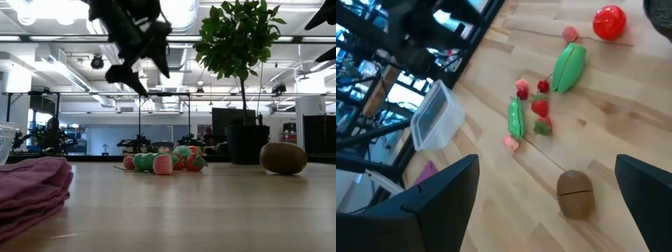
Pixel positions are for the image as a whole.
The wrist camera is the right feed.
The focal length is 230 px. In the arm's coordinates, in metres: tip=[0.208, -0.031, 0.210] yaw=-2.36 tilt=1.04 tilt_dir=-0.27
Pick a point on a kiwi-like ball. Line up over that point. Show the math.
Kiwi-like ball: at (575, 194)
Where the gripper would land: (667, 209)
Offset right in the image: about -0.093 m
Offset up in the image: about 0.023 m
Image right, in the arm's axes = (cos(yaw), sin(yaw)) = (cos(-2.36), sin(-2.36)) = (-0.710, -0.704)
Image up, in the arm's axes = (-sin(yaw), cos(yaw)) = (0.704, -0.710)
Move = offset right * image right + offset up * image up = -0.093 * (-0.710, -0.704) + 0.023 * (0.704, -0.710) = (0.082, 0.049) m
Target = tip + move = (0.208, -0.031) + (0.082, 0.049) = (0.290, 0.018) m
Distance to move = sqrt(0.082^2 + 0.049^2) = 0.096 m
Lined up already (within 0.02 m)? 0.096 >= 0.02, so no
